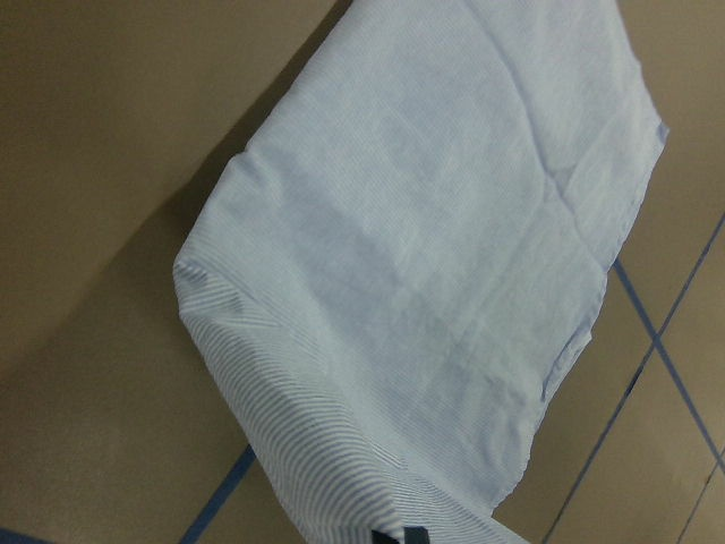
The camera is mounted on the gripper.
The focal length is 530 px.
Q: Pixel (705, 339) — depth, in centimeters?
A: I'd say 70.3 centimeters.
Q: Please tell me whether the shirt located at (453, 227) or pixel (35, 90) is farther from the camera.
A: The shirt located at (453, 227).
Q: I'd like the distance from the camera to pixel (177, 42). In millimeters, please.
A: Depth: 242 millimeters.
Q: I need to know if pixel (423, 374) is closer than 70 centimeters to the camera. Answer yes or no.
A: yes
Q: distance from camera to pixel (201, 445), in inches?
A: 11.5 inches from the camera.
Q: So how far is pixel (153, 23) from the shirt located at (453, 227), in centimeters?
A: 22.3 centimeters or so.
